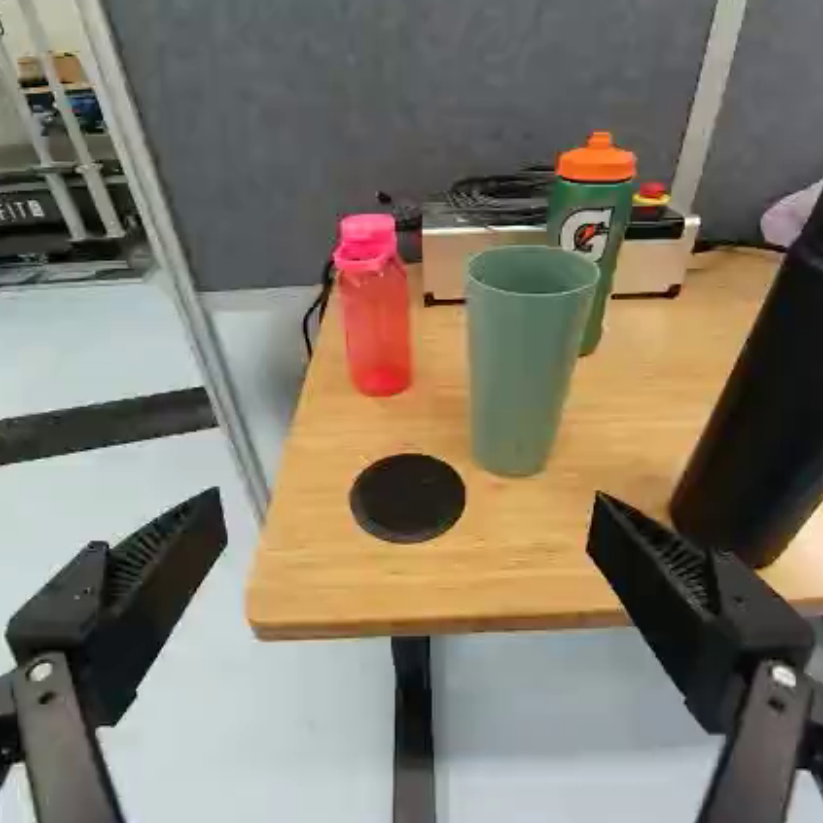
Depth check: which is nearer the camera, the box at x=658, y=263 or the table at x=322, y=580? table
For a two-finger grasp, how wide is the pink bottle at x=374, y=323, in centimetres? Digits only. 6.2
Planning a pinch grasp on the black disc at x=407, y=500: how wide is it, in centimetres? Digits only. 9.3
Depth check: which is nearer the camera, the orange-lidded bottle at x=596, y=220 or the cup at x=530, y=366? cup
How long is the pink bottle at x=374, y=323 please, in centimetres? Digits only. 17.6
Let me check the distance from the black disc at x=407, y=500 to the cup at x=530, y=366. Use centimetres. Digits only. 14.2
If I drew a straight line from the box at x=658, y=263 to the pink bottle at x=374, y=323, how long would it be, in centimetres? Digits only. 40.5
